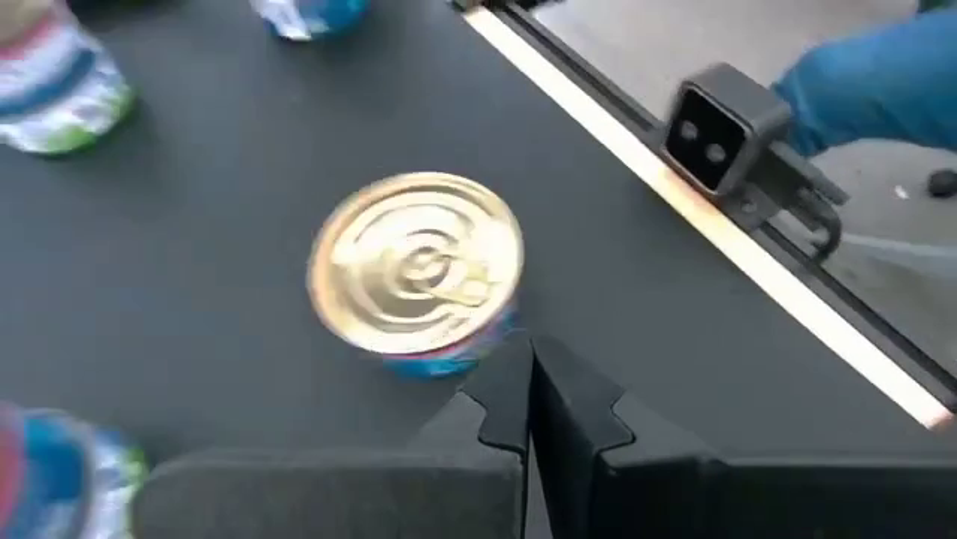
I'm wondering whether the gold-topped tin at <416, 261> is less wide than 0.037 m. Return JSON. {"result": false}
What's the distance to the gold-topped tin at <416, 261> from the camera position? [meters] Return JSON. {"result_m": 0.203}
